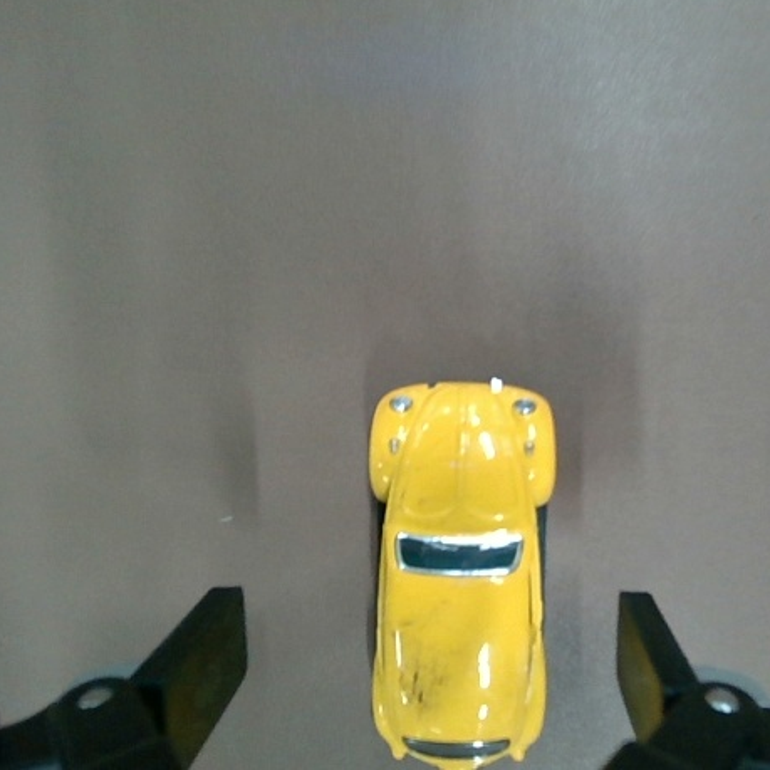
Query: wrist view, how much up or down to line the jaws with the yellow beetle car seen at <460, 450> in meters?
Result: 0.042 up
